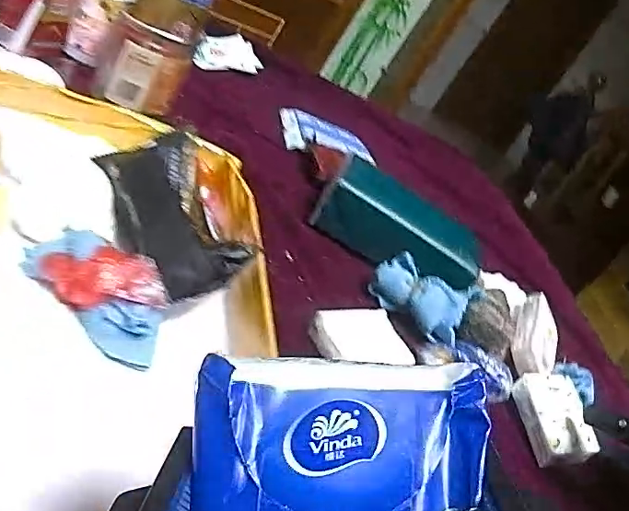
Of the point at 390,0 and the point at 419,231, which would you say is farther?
the point at 390,0

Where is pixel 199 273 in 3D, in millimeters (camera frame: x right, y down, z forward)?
(-59, 9, 288)

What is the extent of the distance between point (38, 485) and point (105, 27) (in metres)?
0.433

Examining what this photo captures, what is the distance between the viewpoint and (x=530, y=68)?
4.787 meters

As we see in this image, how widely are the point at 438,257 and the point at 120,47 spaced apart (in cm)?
32.3

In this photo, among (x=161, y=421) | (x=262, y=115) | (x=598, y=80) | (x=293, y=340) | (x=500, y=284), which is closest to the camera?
(x=161, y=421)

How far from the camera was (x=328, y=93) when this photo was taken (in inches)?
33.25

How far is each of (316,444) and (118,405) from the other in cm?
16.8

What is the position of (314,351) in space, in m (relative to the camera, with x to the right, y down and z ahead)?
(0.000, 0.060, 0.352)

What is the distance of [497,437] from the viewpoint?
1.249 ft

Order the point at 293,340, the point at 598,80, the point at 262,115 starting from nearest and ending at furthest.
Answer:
1. the point at 293,340
2. the point at 262,115
3. the point at 598,80

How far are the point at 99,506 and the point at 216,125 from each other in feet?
1.356

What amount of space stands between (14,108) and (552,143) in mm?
3412

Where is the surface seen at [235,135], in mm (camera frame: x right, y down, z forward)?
(-78, -117, 544)

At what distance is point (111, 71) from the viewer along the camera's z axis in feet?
1.464

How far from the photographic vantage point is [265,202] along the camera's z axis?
1.556ft

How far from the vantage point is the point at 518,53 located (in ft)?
15.494

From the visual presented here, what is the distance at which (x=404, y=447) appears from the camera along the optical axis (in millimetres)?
98

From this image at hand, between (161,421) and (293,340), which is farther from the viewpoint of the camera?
(293,340)

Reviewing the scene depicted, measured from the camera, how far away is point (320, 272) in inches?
17.01

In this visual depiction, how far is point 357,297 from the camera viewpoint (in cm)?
43.2

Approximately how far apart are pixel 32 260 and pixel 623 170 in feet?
12.887

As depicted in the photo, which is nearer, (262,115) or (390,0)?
(262,115)
